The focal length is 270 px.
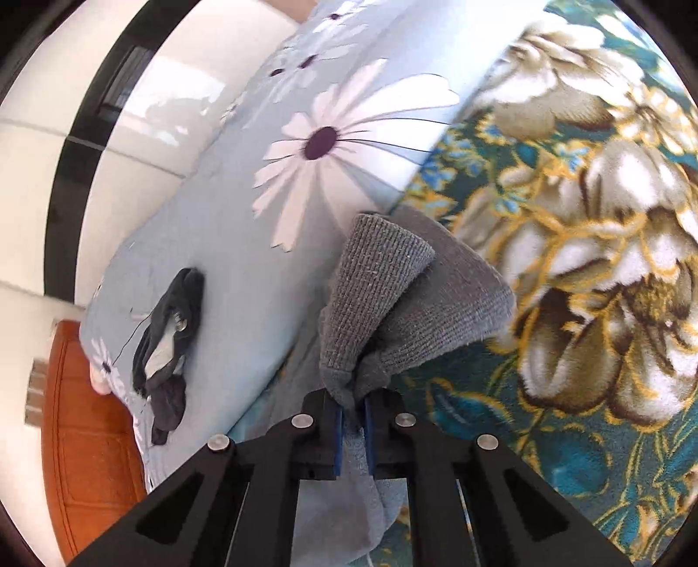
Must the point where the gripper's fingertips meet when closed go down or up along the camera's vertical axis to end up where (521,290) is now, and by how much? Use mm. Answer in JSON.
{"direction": "up", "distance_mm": 42}

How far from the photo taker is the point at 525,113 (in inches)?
5.04

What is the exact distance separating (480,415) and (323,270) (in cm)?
15.0

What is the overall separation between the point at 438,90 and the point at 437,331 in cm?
17.4

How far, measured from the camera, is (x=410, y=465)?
6.2 cm

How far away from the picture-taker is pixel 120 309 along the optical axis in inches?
27.16

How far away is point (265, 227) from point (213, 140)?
0.781m

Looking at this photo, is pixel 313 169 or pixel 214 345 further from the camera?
pixel 214 345

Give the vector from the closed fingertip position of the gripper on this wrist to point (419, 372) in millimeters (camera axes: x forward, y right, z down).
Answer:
(34, 45, 10)

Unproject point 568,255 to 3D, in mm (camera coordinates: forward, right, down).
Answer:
(109, 121, -24)

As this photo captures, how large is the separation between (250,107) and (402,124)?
552 millimetres

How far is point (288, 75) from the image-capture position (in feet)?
1.042

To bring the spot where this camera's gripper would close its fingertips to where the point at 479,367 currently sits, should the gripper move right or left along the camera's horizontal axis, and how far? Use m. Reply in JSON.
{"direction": "right", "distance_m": 0.074}

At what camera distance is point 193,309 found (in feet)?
1.111

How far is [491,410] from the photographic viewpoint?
12.6 cm

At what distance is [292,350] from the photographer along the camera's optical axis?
0.248 meters

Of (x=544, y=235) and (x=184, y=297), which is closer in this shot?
(x=544, y=235)

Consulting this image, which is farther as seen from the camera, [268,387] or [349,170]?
[268,387]

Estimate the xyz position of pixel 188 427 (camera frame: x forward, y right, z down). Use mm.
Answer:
(330, -248, 200)

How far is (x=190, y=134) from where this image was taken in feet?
3.254

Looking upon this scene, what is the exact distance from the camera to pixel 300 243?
200 millimetres

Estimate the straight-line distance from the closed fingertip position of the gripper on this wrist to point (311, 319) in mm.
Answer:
109

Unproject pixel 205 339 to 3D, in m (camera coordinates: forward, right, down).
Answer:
(0.315, -0.187, 0.053)

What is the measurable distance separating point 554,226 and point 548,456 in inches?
5.08

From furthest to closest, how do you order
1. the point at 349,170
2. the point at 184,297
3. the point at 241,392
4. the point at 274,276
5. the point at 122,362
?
the point at 122,362
the point at 184,297
the point at 241,392
the point at 274,276
the point at 349,170

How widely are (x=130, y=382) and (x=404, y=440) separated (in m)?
1.005

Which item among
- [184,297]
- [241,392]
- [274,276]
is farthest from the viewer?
[184,297]
